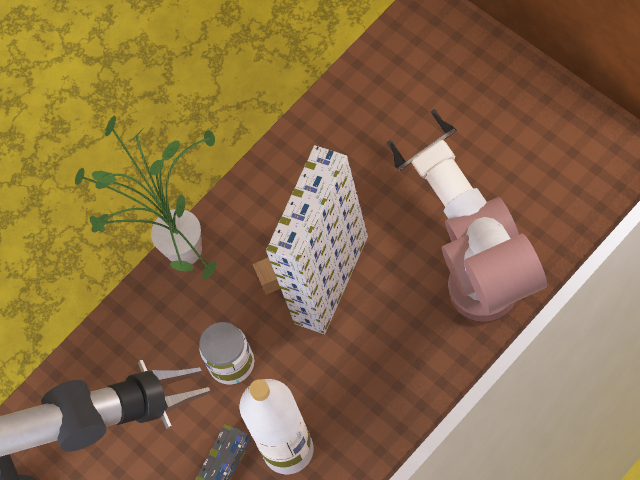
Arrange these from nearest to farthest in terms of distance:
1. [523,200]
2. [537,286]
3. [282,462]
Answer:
[537,286] < [282,462] < [523,200]

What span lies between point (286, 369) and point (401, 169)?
15.81 inches

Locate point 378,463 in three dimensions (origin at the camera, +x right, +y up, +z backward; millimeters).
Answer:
(99, -378, -3111)

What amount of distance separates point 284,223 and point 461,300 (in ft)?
1.29

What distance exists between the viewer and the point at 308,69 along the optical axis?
4.33 meters

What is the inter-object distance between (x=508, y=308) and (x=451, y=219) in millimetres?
187

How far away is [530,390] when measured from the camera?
279.0 centimetres

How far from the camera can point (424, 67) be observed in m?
3.41

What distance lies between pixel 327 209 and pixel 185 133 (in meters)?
1.37

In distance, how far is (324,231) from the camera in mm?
3012

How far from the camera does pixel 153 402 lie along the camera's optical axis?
295.4 centimetres

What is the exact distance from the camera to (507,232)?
3.11 m

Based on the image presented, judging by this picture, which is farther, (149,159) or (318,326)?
(149,159)

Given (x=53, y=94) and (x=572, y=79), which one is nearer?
(x=572, y=79)

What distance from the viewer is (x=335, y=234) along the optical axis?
3.08 m

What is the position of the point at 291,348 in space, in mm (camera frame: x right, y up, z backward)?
(-50, -190, -3218)

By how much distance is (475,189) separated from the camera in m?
3.15
